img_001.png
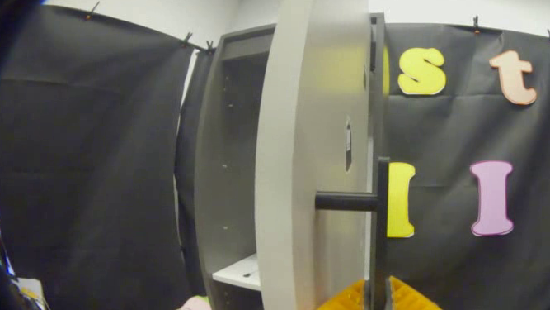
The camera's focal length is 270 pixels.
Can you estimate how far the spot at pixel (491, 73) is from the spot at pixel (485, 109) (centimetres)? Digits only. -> 18.4
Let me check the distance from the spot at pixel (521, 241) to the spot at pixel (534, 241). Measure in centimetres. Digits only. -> 5.5
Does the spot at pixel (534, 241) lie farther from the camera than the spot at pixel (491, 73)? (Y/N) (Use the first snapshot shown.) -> N
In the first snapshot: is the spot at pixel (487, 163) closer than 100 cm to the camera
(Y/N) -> Y
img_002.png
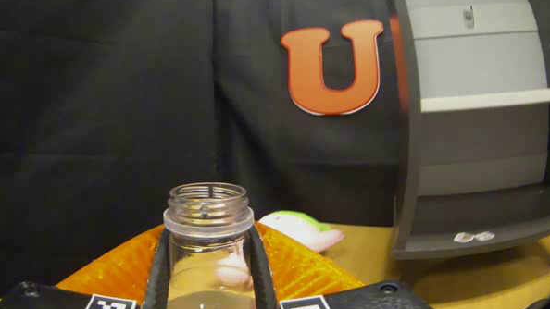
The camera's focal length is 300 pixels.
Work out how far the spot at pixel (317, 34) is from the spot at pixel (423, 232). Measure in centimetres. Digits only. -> 66.3
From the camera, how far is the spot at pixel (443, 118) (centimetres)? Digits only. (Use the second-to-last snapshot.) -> 80.9
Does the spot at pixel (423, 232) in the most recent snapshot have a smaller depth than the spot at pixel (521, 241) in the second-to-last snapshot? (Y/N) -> Y
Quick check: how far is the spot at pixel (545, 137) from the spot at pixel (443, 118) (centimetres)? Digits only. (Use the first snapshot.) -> 40.5
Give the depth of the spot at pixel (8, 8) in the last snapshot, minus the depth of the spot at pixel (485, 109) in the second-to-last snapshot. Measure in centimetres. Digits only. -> -31.1
